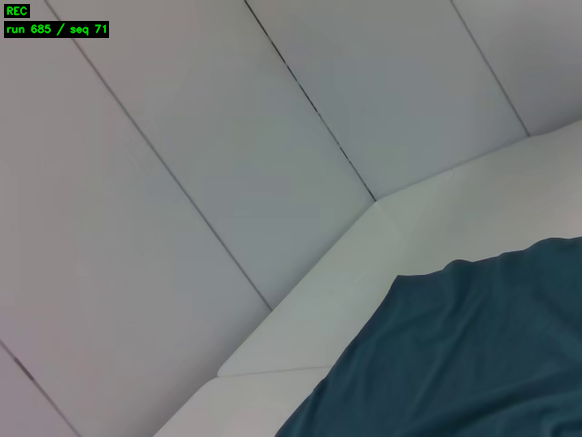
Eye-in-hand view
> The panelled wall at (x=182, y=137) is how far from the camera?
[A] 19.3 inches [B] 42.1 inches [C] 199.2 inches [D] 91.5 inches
B
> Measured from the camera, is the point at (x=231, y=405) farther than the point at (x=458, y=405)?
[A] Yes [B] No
A
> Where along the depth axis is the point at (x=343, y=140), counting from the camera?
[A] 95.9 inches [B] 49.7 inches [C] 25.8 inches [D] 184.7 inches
B
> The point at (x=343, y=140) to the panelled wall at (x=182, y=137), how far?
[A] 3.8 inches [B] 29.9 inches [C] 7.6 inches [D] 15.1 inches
D
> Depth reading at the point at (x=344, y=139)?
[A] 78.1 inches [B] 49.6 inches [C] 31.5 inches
B
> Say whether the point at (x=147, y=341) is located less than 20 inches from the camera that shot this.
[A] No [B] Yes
A
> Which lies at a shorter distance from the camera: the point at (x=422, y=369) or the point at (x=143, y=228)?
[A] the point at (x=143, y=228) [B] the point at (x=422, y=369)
B
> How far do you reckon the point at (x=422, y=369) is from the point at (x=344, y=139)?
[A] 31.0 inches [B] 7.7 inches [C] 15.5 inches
A
